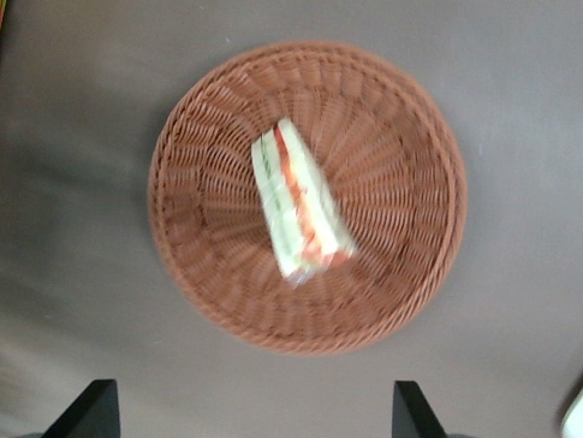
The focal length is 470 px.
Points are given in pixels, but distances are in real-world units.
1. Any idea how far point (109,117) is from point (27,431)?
42.6cm
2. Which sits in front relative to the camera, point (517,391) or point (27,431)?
point (517,391)
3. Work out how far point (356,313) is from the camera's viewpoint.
47.1cm
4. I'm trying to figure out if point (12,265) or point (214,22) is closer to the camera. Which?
point (214,22)
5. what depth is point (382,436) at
54.0cm
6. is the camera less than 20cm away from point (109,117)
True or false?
false
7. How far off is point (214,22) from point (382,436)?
48.9cm
